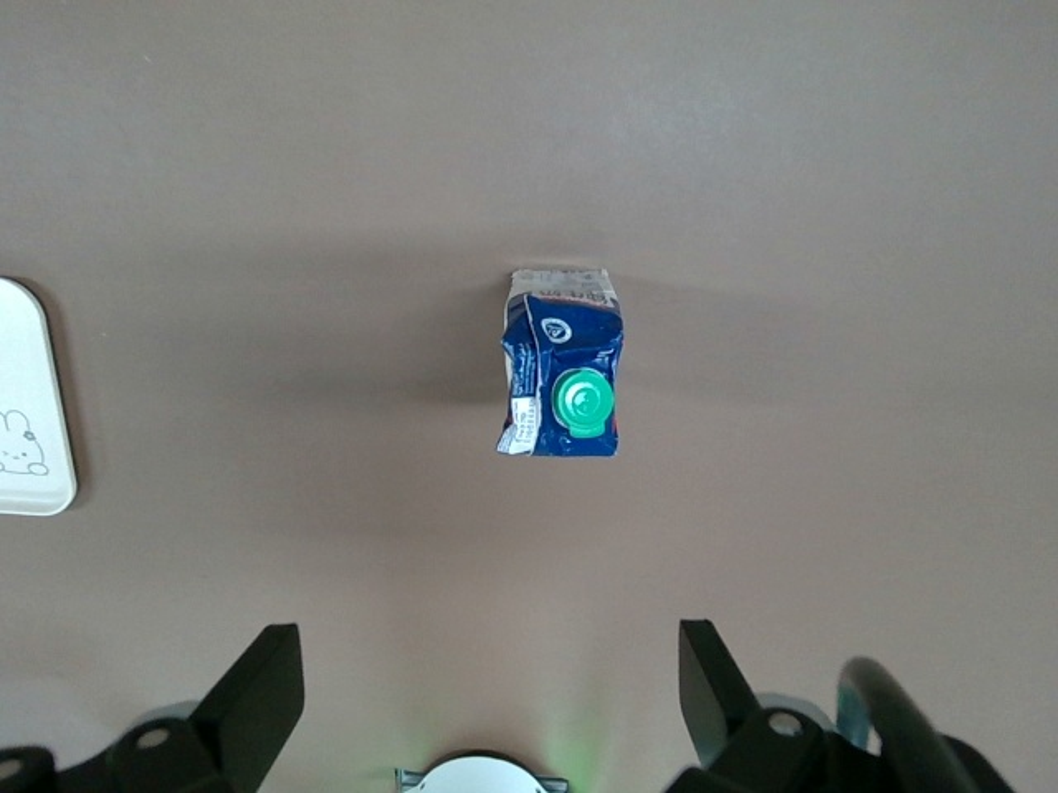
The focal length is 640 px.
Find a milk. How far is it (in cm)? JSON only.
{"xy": [562, 365], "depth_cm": 33.7}
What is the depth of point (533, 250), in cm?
50.4
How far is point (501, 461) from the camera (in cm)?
56.5
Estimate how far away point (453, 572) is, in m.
0.605
